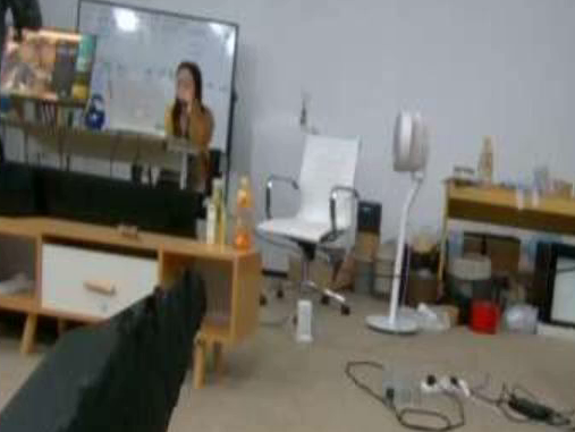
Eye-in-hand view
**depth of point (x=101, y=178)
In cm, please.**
about 239.7 cm

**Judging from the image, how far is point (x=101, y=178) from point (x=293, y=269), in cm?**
about 208.3 cm

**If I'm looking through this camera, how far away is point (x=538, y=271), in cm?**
about 398.9 cm

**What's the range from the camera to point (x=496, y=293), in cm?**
about 392.0 cm

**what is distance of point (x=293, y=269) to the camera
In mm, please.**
about 4279 mm

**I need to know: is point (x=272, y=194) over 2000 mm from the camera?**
yes

